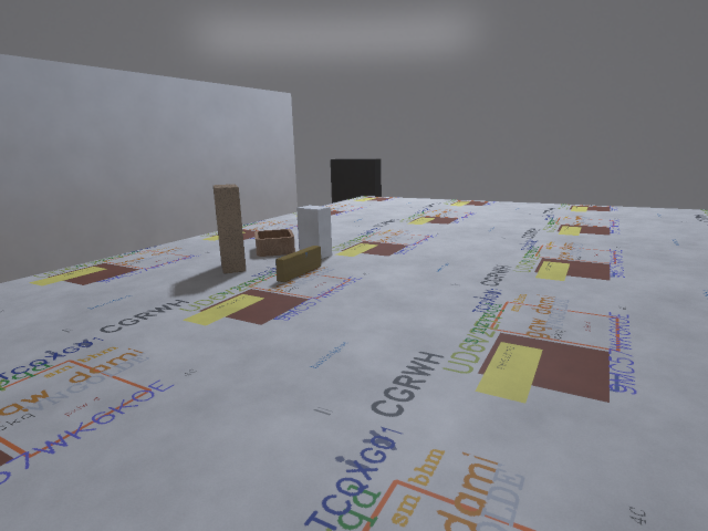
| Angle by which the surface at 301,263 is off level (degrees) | 90 |
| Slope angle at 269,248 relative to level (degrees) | 90 |
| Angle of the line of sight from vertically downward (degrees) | 75 |
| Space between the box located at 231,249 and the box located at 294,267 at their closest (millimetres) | 68 |
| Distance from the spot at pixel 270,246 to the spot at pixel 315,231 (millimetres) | 84 |
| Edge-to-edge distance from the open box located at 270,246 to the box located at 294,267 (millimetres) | 82 |
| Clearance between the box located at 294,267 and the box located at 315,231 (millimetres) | 31 |
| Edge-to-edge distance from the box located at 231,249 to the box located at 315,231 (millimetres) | 86 |
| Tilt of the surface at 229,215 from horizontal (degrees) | 90 |
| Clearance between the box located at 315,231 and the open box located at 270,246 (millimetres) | 21 |
